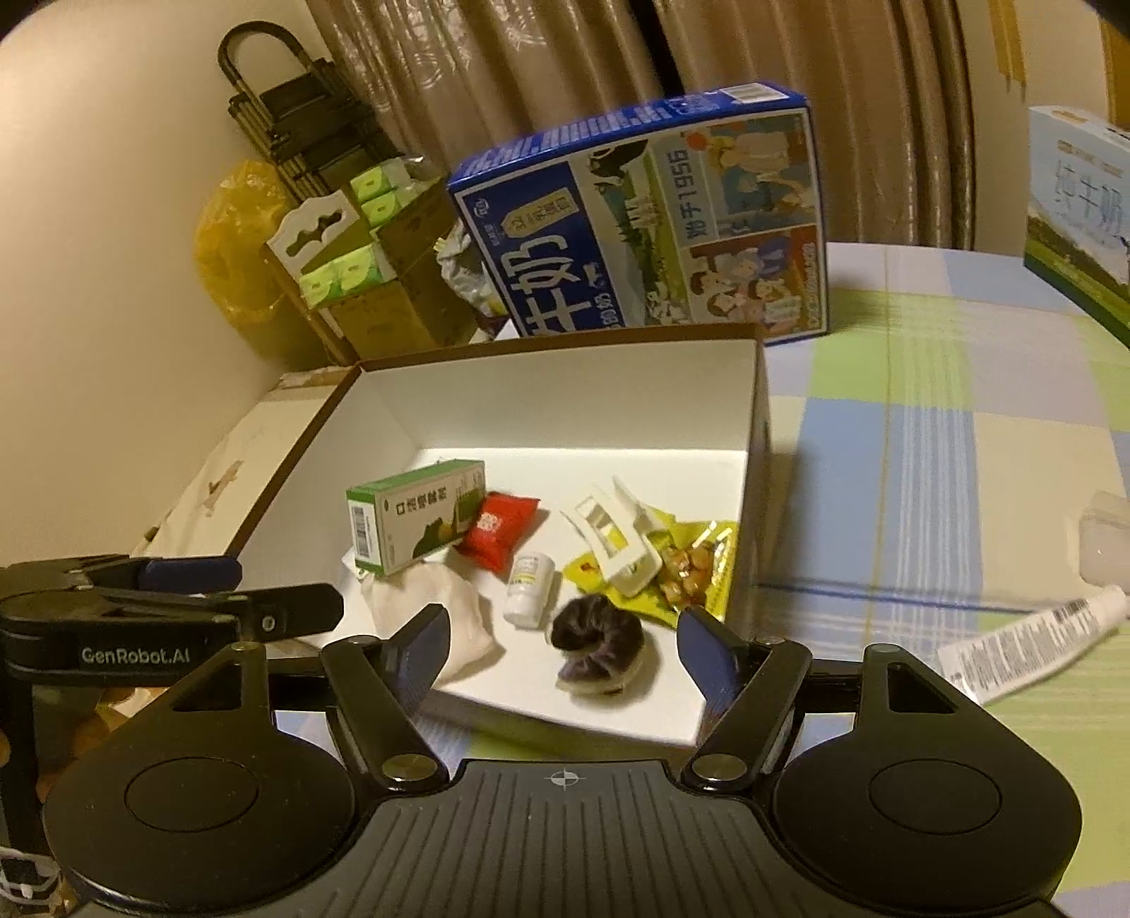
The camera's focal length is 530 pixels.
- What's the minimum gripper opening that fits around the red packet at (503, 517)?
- 3.5 centimeters, roughly.
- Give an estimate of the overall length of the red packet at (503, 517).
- Roughly 5.8 centimeters at its longest.
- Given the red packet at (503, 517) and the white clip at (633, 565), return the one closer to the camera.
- The white clip is nearer.
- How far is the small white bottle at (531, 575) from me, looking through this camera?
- Close to 34.5 centimeters.
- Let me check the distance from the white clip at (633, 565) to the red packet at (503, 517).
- My estimate is 11.8 centimeters.
